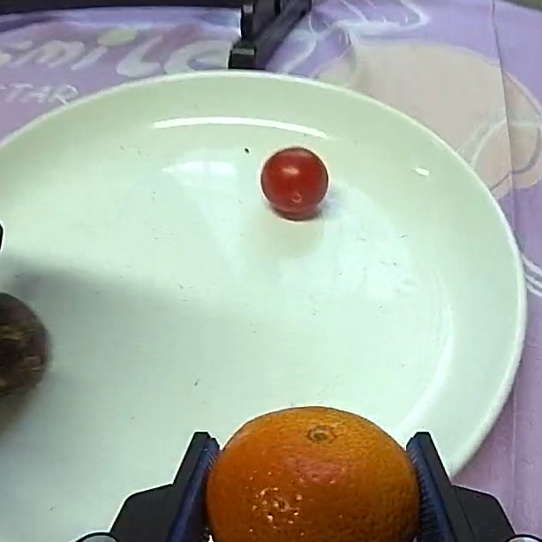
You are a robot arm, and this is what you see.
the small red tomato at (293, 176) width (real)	3 centimeters
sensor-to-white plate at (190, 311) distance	21 centimeters
